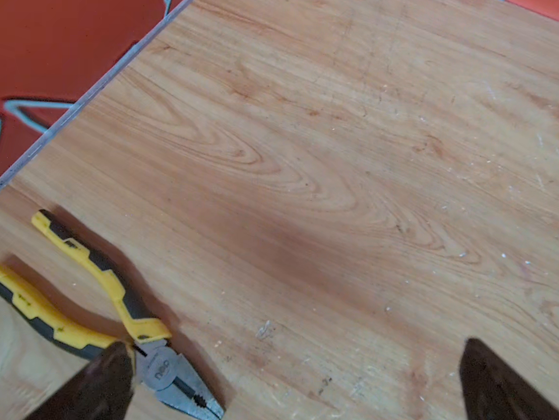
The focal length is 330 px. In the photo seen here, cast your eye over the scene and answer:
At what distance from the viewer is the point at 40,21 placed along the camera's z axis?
269 millimetres

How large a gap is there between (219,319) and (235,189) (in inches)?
3.56

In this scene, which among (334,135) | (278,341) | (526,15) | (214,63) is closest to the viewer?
(278,341)

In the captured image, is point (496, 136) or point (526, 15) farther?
point (526, 15)

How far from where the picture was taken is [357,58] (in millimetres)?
328

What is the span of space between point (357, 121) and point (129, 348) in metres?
0.239

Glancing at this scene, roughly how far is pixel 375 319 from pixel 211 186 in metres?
0.154

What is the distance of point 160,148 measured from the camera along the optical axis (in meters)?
0.278

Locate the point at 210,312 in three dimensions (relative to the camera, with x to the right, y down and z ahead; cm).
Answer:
(-4.6, 6.3, 23.5)

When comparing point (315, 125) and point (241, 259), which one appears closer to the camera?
point (241, 259)

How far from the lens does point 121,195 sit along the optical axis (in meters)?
0.261

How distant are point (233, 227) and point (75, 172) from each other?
0.134m

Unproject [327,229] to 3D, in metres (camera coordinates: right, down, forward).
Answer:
(0.038, 0.013, 0.260)

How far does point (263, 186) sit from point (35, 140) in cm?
22.8

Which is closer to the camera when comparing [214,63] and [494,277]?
[494,277]

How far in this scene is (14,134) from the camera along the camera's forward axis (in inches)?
11.68

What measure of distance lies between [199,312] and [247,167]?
0.358 ft

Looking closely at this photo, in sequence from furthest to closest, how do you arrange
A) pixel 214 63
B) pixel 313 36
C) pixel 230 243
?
pixel 313 36, pixel 214 63, pixel 230 243

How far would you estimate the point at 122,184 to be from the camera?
0.265m

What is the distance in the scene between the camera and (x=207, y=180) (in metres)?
0.270

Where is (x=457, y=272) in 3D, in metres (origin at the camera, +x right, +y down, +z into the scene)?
(0.135, 0.043, 0.253)

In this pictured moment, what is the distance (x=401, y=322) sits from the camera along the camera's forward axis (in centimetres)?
23.8

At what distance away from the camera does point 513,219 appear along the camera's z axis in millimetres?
271
